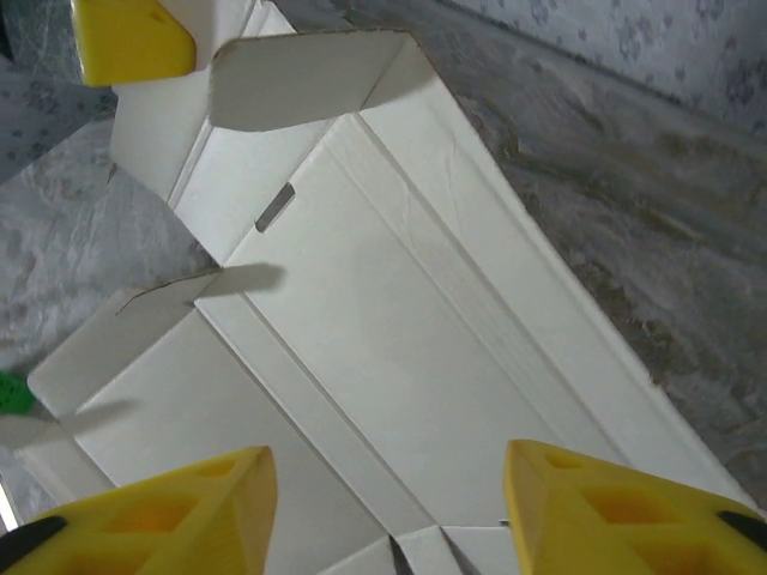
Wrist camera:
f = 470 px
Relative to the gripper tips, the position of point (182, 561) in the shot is lower.
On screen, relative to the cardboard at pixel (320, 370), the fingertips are lower.
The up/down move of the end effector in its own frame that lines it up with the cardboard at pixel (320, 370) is 7.9cm down.
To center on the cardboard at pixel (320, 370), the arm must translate left.
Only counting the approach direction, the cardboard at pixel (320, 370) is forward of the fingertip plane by 14.4cm.
